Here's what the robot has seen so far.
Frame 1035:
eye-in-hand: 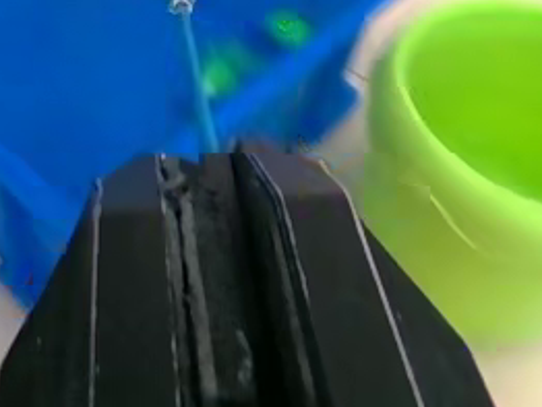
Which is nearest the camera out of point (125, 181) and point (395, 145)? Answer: point (125, 181)
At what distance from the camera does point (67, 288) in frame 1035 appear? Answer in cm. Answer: ~6.7 cm
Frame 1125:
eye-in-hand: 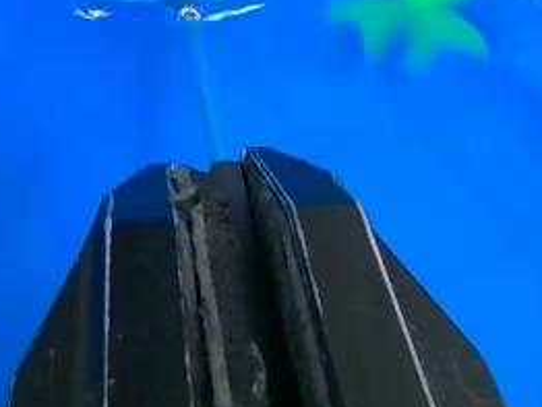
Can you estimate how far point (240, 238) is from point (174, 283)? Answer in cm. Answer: ~1.3 cm
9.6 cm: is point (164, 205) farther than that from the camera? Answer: no
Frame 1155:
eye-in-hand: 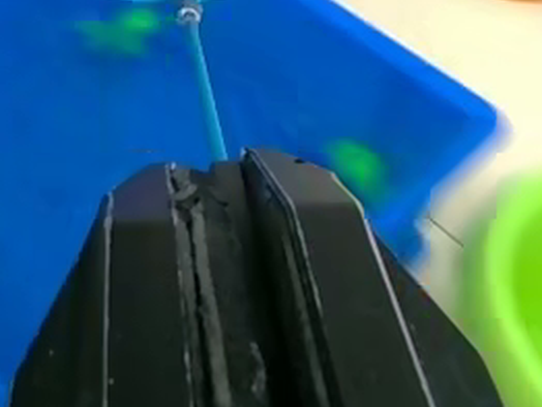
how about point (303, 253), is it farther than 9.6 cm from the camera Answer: no
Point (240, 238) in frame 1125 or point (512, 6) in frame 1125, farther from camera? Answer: point (512, 6) in frame 1125
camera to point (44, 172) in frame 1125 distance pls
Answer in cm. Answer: ~16.9 cm
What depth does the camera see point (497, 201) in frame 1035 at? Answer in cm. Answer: ~24.8 cm
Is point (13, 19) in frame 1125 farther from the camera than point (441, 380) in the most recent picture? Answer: yes
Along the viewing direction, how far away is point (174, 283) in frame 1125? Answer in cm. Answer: ~6.7 cm
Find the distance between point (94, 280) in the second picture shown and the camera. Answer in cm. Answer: ~6.7 cm
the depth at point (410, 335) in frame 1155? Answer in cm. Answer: ~6.6 cm
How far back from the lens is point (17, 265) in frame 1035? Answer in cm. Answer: ~28.0 cm
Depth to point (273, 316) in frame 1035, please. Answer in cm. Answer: ~6.7 cm
